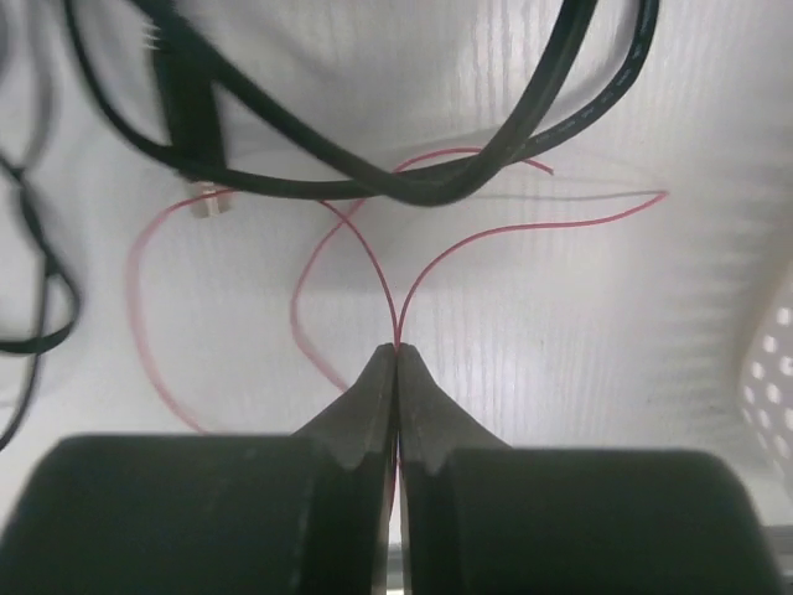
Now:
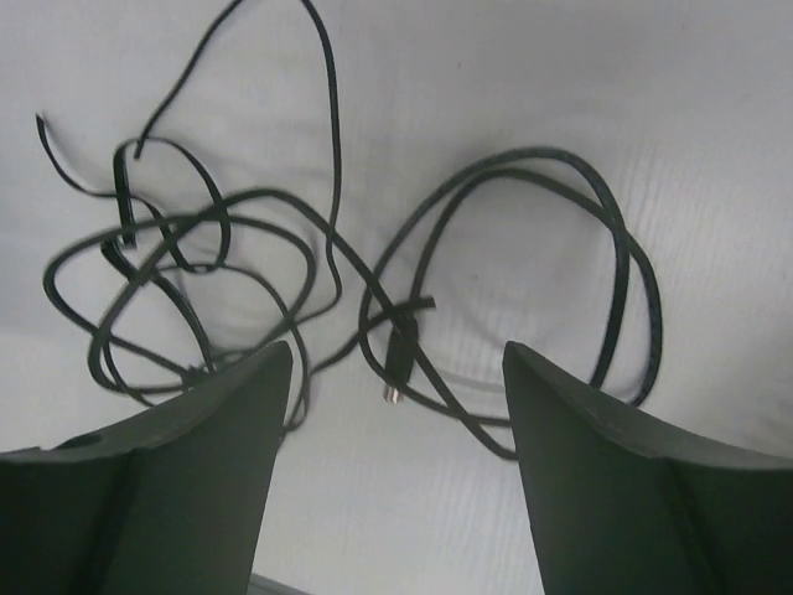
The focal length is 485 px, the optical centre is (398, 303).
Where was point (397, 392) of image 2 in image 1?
[213, 191]
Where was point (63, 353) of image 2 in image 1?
out of view
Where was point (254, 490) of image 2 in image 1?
on the gripper
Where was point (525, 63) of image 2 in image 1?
out of view
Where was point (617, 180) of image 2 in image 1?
out of view
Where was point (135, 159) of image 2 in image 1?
out of view
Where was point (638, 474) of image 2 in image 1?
on the gripper
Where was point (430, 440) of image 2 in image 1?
[301, 263]
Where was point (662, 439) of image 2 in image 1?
on the gripper
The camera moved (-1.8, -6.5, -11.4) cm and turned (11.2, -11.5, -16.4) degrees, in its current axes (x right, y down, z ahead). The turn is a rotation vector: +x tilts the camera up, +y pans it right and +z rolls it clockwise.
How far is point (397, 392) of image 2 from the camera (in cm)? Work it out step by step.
In image 1: (213, 191)
Lens distortion: small
Without the rotation = (213, 191) rotated by (-11.2, 11.5, 16.4) degrees = (343, 259)
Parallax in y = 259 − 392 = -133 px
Pixels from centre = 259 − 303 = -44 px
Depth = (focal length × move down − pixels from centre × move ahead) / parallax = (485 × (-6.5) − (-44) × (-11.4)) / (-133) = (-3152.5 − 501.6) / (-133) = -3654.1 / (-133) = 27.5 cm
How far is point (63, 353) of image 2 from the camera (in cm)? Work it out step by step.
In image 1: out of view, so can't triangulate
Depth ≈ 35.4 cm
